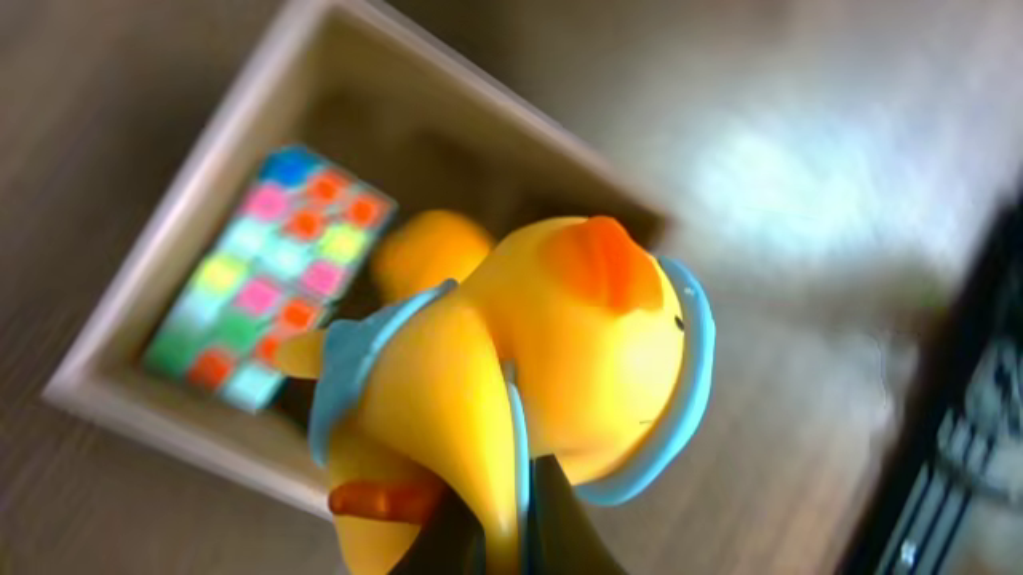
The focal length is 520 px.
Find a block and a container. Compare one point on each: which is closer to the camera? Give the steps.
Block: pixel (269, 275), depth: about 24.3 cm
Container: pixel (160, 273), depth: about 20.8 cm
Depths: 20.8 < 24.3
Closer to the camera: container
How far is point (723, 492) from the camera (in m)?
0.367
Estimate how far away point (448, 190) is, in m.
0.318
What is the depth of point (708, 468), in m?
0.364
